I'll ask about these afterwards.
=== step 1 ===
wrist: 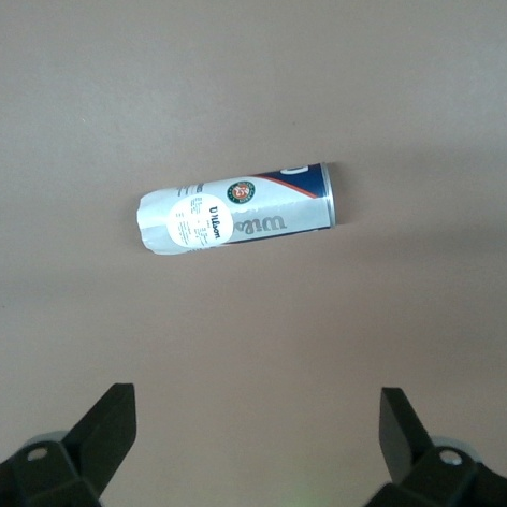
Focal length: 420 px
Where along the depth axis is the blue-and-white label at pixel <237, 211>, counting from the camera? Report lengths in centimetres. 43.9 cm
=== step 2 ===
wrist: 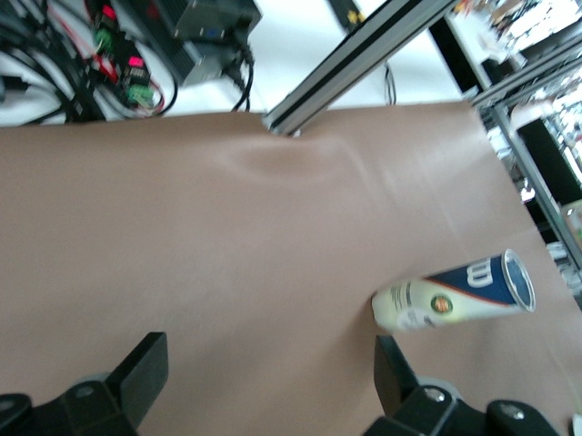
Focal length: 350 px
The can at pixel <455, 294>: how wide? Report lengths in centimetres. 6.9 cm
